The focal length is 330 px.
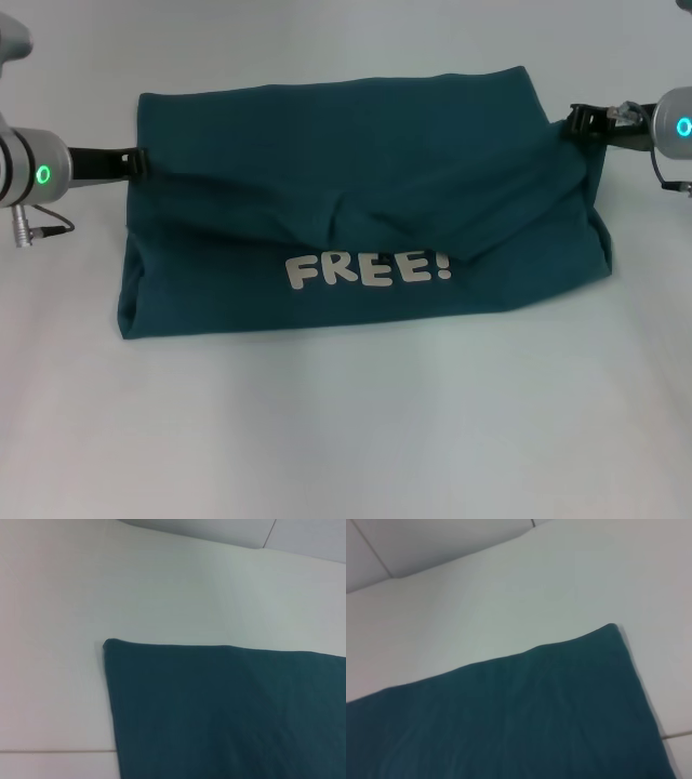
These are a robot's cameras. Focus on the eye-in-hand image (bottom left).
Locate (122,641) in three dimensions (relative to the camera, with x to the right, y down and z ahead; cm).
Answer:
(-5.9, -1.2, 41.4)

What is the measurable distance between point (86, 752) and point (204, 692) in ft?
0.500

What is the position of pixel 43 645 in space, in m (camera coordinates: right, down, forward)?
(-0.143, -0.007, 0.378)

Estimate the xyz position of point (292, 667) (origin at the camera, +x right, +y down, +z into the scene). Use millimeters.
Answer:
(171, 23, 463)

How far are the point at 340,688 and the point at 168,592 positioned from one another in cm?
29.1

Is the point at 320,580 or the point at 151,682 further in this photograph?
the point at 320,580

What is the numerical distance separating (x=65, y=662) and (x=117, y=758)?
5.09 inches

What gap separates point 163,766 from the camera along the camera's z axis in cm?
29.9

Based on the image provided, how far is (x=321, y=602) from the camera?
66.0cm

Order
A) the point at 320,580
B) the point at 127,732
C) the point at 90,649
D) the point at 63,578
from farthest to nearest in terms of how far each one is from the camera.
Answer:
the point at 320,580 > the point at 63,578 > the point at 90,649 > the point at 127,732

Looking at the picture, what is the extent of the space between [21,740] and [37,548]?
35.7 cm

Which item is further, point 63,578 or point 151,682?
point 63,578

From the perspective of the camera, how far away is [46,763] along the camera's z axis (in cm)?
27.6

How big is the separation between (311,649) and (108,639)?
1.038 ft

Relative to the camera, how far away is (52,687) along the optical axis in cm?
33.6

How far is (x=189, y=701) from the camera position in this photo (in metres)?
0.367

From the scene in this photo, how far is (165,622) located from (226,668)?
0.113 m

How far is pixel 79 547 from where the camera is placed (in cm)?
57.7

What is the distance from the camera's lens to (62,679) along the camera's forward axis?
348mm

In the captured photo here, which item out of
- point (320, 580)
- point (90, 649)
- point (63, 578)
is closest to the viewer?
point (90, 649)

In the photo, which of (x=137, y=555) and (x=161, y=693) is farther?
(x=137, y=555)

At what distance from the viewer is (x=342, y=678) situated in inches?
18.69

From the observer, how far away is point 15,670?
341 mm
